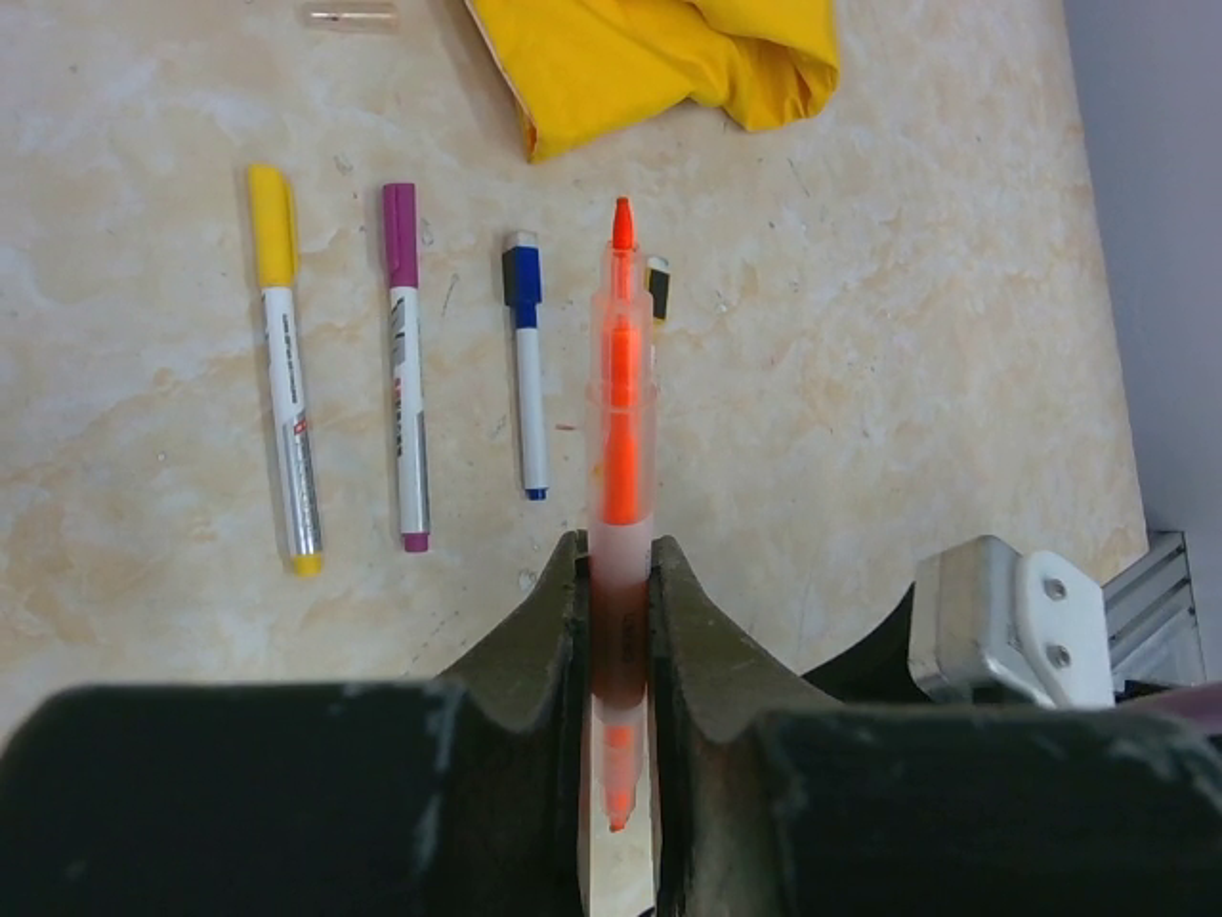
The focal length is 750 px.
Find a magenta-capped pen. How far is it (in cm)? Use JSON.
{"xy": [396, 195], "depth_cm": 27.7}
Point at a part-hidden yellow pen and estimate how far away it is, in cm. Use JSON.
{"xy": [270, 190], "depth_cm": 25.3}
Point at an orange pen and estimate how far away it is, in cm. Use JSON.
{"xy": [621, 396], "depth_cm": 9.7}
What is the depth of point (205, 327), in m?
0.249
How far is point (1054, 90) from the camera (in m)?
0.599
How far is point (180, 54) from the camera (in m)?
0.249
